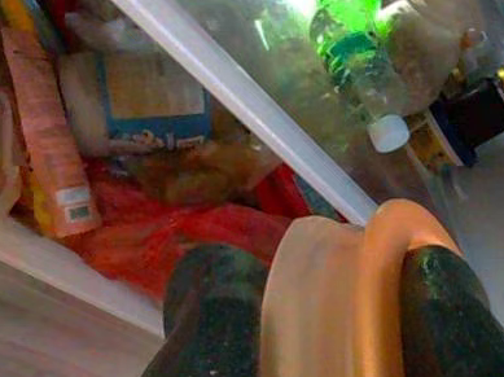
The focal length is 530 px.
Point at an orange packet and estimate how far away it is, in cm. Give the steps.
Position in the image: (56, 163)
Endpoints: (14, 29), (78, 232)
Apparent size = √((78 − 14)² + (232 − 29)²) = 213 px
Real size ≈ 14.4 cm
Distance from the camera = focal length × real size / apparent size = 530 × 14.4 / 213 = 35.8 cm
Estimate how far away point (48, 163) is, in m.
0.358
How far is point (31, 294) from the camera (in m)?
0.423
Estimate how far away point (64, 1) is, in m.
0.428
